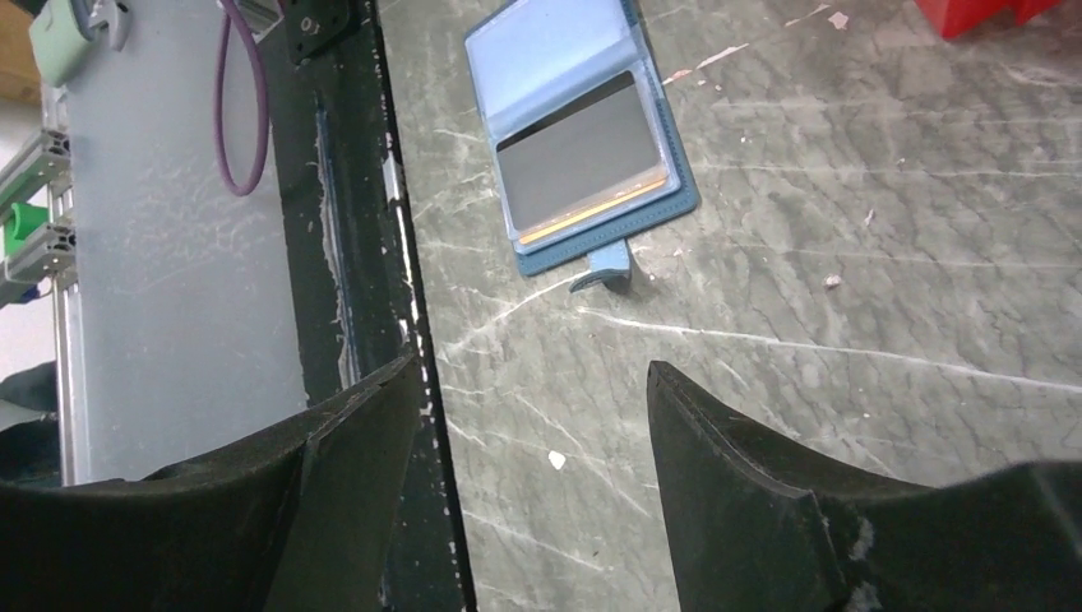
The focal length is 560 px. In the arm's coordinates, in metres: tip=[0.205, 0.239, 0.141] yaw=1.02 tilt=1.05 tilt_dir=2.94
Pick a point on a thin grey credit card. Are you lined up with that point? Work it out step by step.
Thin grey credit card: pixel (587, 147)
Spot straight below the gripper: (684, 361)
Gap right in the picture ≈ -0.043 m
Gap up in the picture ≈ 0.108 m
Picture right, in the arm's axes = (cos(yaw), sin(yaw)) = (cos(1.02), sin(1.02)) = (0.523, 0.852)
Picture up, in the arm's axes = (-sin(yaw), cos(yaw)) = (-0.852, 0.523)
Move = gap right * picture right + gap up * picture up = -0.043 * (0.523, 0.852) + 0.108 * (-0.852, 0.523) = (-0.115, 0.020) m
Target = tip + move = (0.205, 0.239) + (-0.115, 0.020) = (0.090, 0.259) m
Length of the move = sqrt((-0.115)^2 + 0.020^2) = 0.117 m
Lined up (within 0.02 m)? 0.117 >= 0.02, so no
